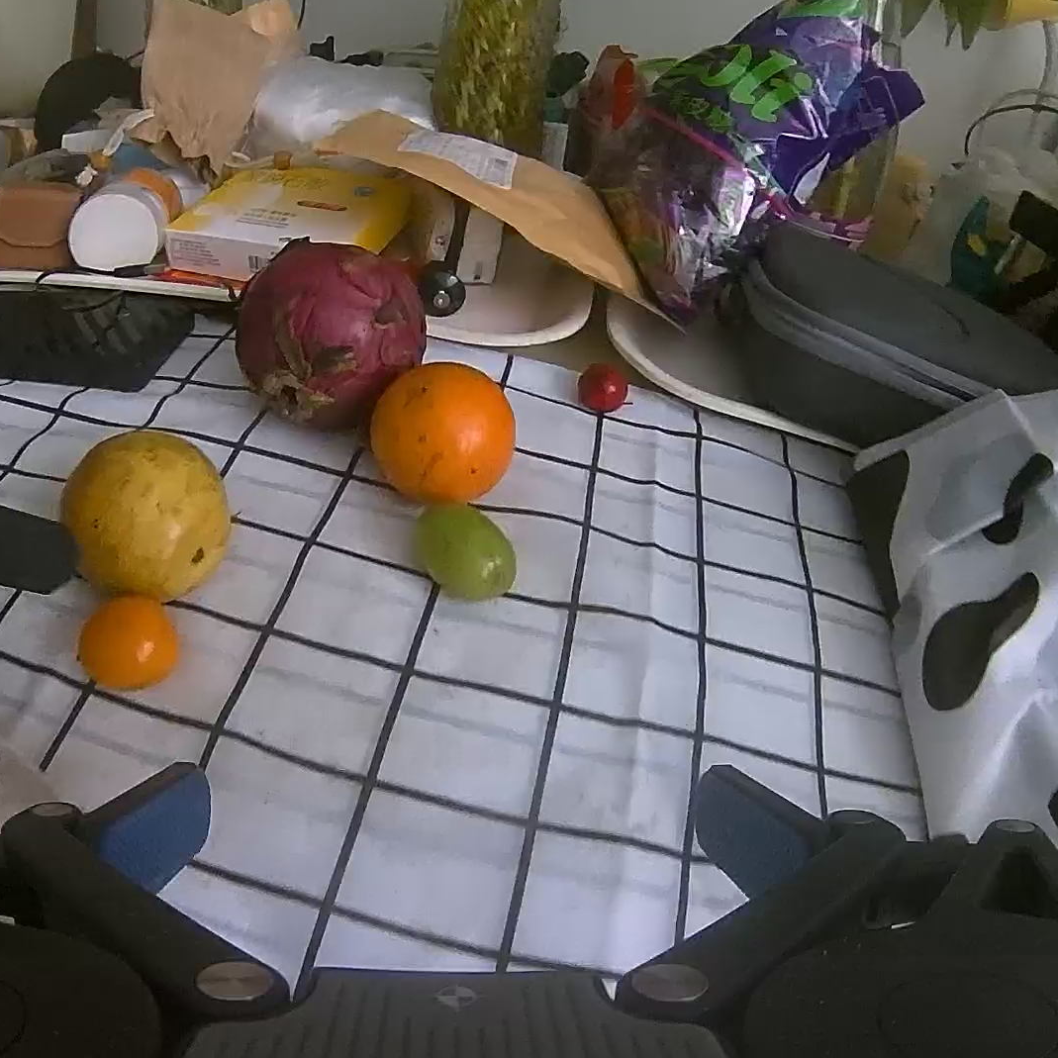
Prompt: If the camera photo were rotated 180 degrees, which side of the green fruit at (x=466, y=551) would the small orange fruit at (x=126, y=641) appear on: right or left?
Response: right

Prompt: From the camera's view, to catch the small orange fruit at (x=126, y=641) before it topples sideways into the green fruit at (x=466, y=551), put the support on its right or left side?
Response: right

